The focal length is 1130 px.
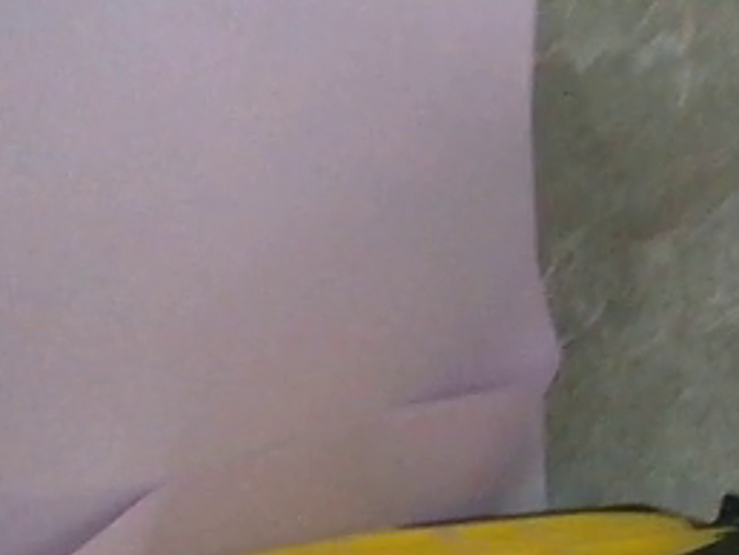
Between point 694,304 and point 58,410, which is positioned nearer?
point 58,410

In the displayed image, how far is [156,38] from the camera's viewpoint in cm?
12.3

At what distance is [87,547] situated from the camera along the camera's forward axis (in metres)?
0.122

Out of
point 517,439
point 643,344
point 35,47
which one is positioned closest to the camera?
point 35,47

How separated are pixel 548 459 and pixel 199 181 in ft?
0.259

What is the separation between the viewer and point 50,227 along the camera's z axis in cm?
11.7

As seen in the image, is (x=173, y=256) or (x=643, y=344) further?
(x=643, y=344)

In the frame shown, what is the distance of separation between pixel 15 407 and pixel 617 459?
11.1 cm

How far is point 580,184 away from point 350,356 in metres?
0.053

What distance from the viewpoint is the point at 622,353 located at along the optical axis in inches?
7.45

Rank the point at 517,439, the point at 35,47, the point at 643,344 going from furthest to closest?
the point at 643,344, the point at 517,439, the point at 35,47

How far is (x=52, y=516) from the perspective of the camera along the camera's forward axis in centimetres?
11.9

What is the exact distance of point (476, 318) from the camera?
0.163 m

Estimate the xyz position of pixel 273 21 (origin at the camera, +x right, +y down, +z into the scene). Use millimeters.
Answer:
(-11, -30, 134)

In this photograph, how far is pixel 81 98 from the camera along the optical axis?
118 millimetres

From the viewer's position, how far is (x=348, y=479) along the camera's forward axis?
0.148 meters

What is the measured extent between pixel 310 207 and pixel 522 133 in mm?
42

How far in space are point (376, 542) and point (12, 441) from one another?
4.9 centimetres

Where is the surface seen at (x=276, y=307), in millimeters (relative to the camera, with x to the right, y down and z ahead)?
(-11, 4, 138)

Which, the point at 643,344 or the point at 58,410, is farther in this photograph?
the point at 643,344

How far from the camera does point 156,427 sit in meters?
0.127

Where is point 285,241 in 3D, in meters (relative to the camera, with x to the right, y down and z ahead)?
(-0.010, -0.004, 0.138)

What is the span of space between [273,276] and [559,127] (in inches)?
2.33
